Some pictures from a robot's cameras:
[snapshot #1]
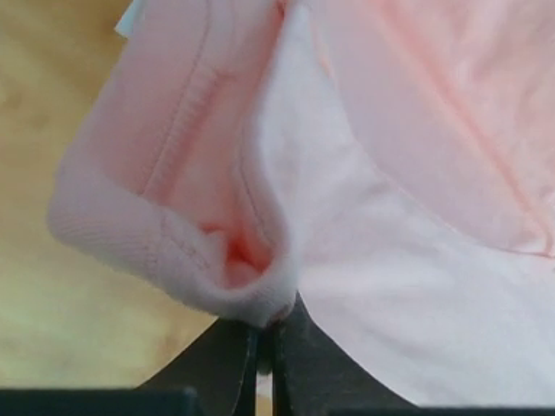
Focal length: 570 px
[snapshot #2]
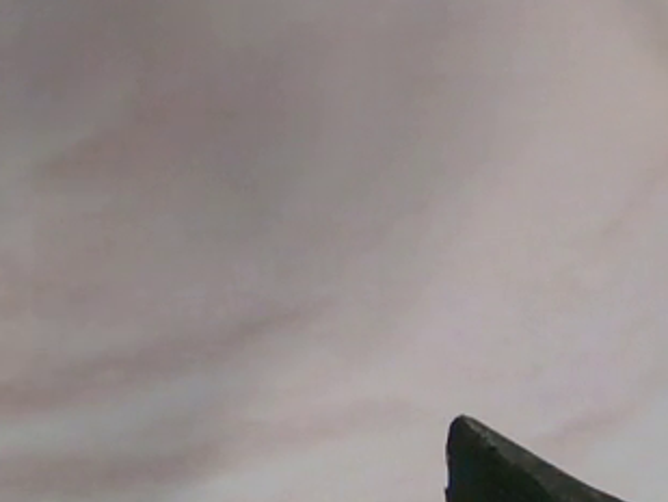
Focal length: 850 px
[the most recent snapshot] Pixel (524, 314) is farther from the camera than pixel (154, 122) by 2.7 in.
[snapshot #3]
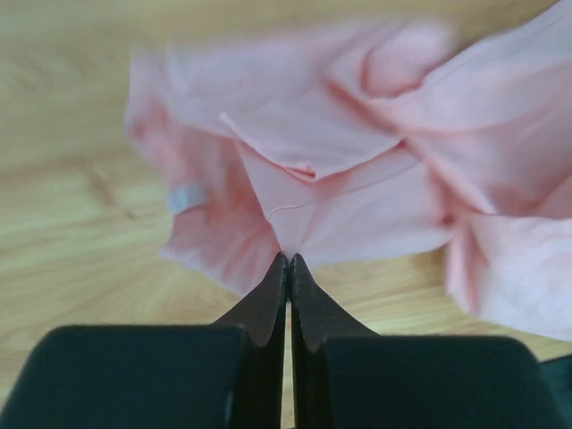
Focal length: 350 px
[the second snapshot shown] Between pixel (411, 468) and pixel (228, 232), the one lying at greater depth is pixel (411, 468).
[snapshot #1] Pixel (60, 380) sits 13.5 in from the camera.
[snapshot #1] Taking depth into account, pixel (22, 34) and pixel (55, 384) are 8.1 in apart.
